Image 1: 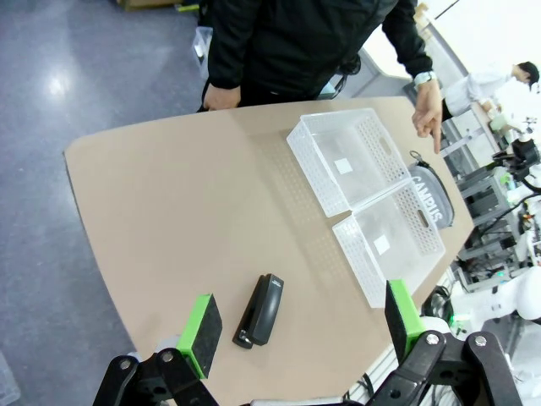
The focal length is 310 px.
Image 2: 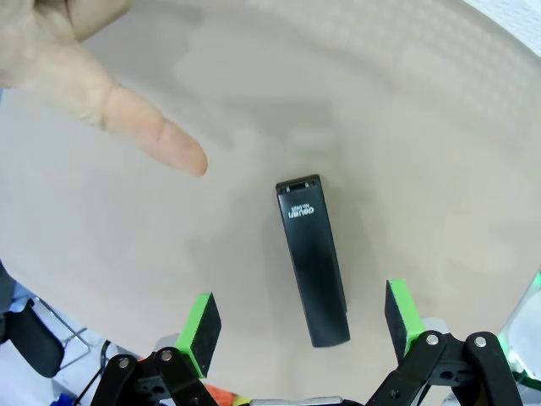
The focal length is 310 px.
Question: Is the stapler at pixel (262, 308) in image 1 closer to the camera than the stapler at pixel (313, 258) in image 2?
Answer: no

